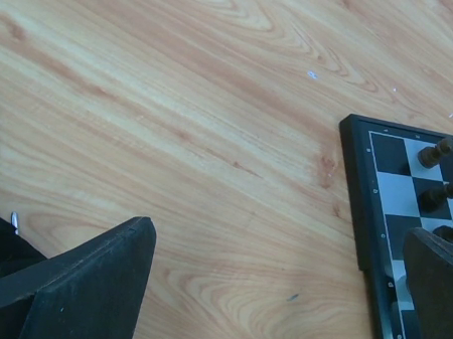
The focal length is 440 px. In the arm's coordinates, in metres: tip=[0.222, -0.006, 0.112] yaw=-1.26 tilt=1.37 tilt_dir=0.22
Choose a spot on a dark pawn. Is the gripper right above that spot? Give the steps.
Dark pawn: at (430, 155)
Where the gripper would land: (194, 294)
Error right in the picture ~ 0.158 m
Error up in the picture ~ 0.115 m
Picture right, in the arm's axes = (cos(yaw), sin(yaw)) = (cos(-1.26), sin(-1.26)) = (0.306, -0.952)
Picture up, in the arm's axes = (-sin(yaw), cos(yaw)) = (0.952, 0.306)
Move = error right * picture right + error up * picture up = 0.158 * (0.306, -0.952) + 0.115 * (0.952, 0.306) = (0.158, -0.115) m
New position = tip + move = (0.222, -0.006) + (0.158, -0.115) = (0.380, -0.121) m
Distance to move = sqrt(0.158**2 + (-0.115)**2) = 0.195 m
Lined up (within 0.02 m)? 0.195 >= 0.02, so no
